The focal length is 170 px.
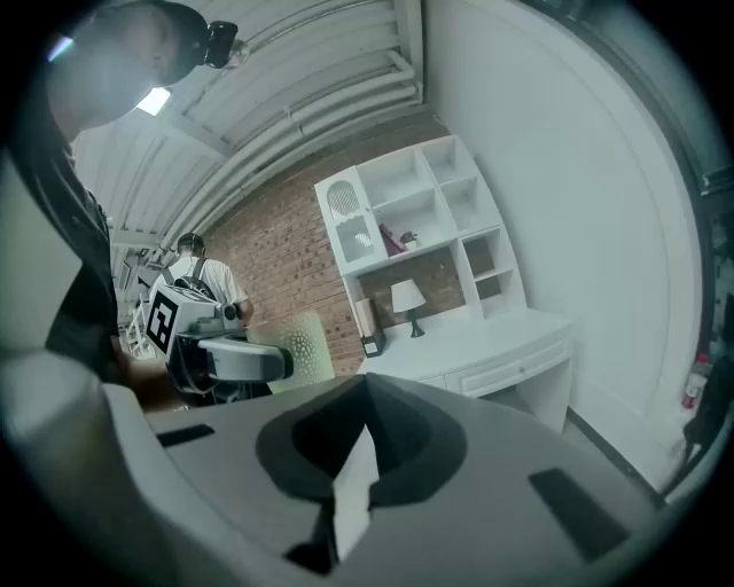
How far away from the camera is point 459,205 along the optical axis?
41.41 inches

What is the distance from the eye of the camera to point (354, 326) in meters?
1.34

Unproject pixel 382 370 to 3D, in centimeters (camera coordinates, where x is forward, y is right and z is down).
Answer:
(74.9, 6.9, 36.7)

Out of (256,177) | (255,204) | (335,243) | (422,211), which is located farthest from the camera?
(255,204)

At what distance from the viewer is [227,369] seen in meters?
0.11

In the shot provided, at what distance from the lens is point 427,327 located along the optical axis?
1.12 m

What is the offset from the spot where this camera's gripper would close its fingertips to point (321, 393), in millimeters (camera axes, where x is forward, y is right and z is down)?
(-25, -17, 1)

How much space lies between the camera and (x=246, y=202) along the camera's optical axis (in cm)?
154.5

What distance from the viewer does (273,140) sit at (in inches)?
41.73

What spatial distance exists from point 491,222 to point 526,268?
0.43 metres

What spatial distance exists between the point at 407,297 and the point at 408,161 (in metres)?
0.91

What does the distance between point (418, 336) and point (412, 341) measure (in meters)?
0.07

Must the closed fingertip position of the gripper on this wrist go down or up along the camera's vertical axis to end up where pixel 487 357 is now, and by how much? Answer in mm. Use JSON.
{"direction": "down", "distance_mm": 192}

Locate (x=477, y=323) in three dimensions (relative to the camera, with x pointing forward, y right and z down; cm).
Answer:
(87.4, 62.2, 18.7)

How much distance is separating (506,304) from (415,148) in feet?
3.80

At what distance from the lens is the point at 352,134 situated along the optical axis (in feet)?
4.14

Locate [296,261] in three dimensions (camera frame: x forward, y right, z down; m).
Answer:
(1.420, -0.610, -0.248)

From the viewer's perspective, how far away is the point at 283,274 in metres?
1.46

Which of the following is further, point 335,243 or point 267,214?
point 267,214

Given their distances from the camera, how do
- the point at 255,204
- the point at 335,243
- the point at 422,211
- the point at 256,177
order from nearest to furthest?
the point at 335,243
the point at 422,211
the point at 256,177
the point at 255,204

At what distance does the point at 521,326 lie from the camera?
0.63 m

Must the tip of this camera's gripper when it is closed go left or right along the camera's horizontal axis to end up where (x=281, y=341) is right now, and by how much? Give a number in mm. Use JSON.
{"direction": "left", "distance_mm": 63}

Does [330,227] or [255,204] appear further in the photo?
[255,204]

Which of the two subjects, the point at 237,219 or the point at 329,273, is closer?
the point at 329,273

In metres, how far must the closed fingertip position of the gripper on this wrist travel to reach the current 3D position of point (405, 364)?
0.72

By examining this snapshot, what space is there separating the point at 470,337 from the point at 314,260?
122.1 cm

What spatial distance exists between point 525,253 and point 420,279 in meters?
0.73
